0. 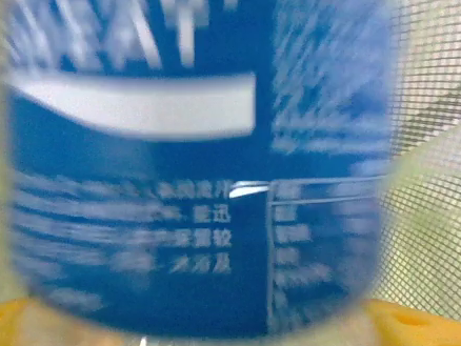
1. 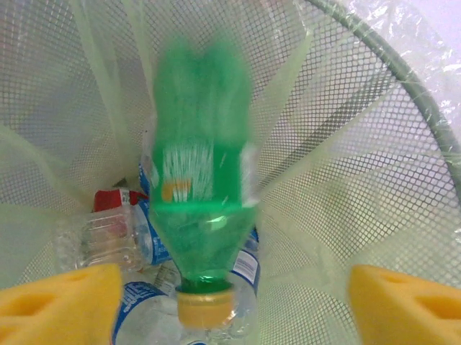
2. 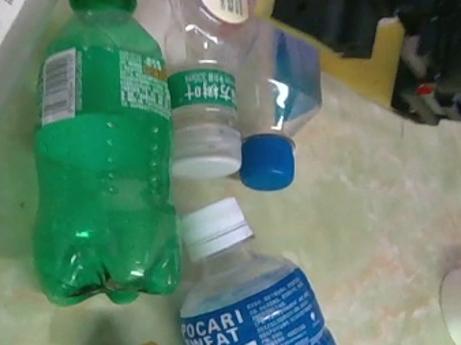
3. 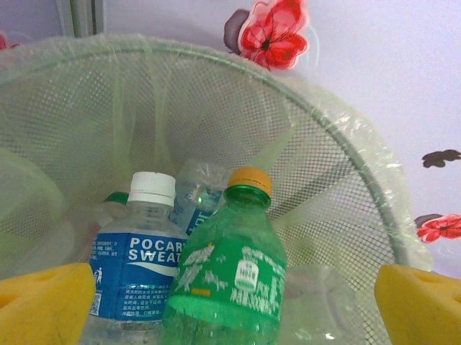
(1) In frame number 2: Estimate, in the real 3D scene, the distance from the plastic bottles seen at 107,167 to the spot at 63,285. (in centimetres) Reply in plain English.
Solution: They're about 4.7cm apart.
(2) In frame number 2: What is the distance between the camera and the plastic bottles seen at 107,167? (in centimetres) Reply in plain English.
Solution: It's about 21.2cm away.
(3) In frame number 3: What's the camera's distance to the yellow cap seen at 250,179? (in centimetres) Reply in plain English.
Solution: 18.0cm.
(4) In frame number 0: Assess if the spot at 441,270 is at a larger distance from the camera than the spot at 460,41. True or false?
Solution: true
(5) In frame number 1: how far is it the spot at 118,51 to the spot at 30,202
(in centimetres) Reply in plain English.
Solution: Roughly 12.4cm in a straight line.
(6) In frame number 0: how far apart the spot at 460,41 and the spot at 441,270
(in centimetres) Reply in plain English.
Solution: Around 10.0cm, point to point.
